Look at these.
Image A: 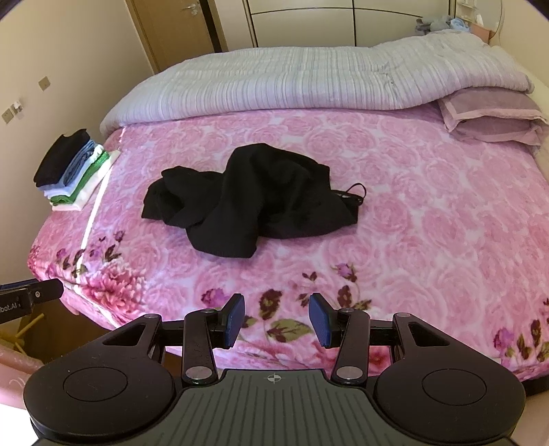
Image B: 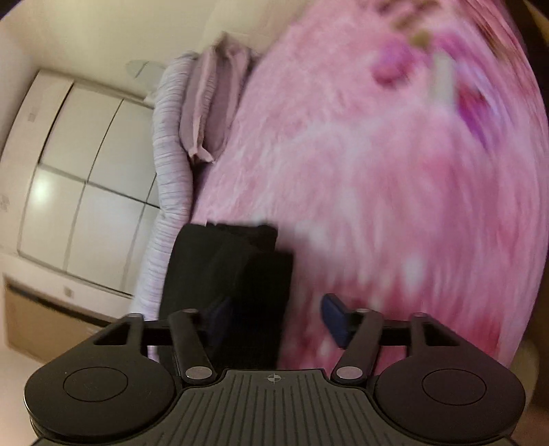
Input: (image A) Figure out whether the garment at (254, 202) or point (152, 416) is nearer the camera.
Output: Of point (152, 416) and the garment at (254, 202), the one in front from the camera's view is point (152, 416).
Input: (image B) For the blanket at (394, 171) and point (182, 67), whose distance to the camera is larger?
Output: Seen from the camera, of the blanket at (394, 171) and point (182, 67) the further one is point (182, 67).
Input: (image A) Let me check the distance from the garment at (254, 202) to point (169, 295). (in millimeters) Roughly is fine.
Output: Straight-line distance, the garment at (254, 202) to point (169, 295): 268 millimeters.
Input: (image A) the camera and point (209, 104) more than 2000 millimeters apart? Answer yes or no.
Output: no
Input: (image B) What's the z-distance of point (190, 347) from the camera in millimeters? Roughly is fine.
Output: The distance from the camera to point (190, 347) is 68 millimeters.
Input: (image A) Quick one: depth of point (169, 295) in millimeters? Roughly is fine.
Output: The z-distance from the camera to point (169, 295) is 513 millimeters.
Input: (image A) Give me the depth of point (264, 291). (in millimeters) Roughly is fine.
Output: Relative to the camera, point (264, 291) sits at a depth of 487 millimeters.
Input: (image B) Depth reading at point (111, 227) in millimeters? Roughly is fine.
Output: Looking through the camera, point (111, 227) is about 1906 millimeters away.
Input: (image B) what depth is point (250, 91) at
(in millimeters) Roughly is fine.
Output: The range from the camera to point (250, 91) is 672 millimeters.
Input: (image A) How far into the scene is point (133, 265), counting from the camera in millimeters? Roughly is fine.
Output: Relative to the camera, point (133, 265) sits at a depth of 566 millimeters.
